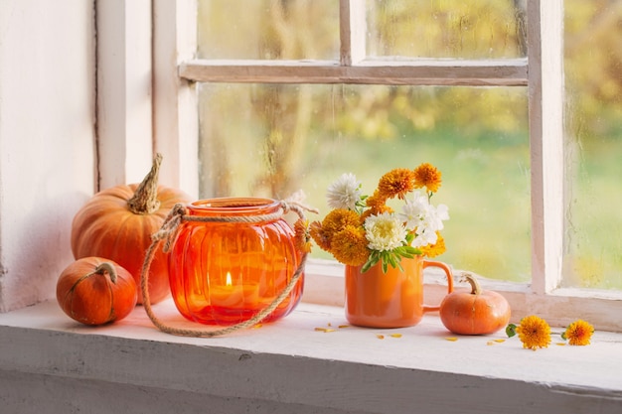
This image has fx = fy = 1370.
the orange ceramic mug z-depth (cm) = 150
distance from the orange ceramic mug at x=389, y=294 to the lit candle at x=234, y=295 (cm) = 17
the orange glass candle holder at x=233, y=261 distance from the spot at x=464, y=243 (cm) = 28
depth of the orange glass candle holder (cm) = 150
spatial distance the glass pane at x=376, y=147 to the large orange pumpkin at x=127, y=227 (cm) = 30
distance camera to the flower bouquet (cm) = 146
